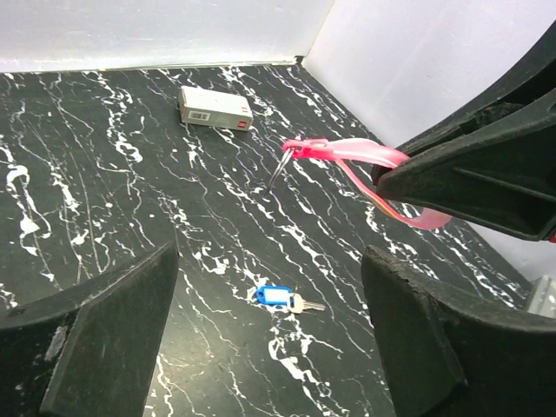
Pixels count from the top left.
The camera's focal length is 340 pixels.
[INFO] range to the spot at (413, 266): 53.8 cm.
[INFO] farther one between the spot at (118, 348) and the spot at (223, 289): The spot at (223, 289).
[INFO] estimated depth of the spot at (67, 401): 7.3 cm.
